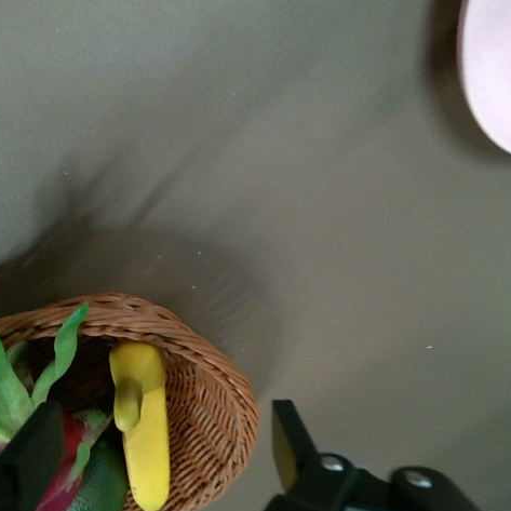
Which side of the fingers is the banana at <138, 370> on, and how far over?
2.2 centimetres left.
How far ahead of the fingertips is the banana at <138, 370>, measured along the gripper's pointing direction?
9.0 centimetres.
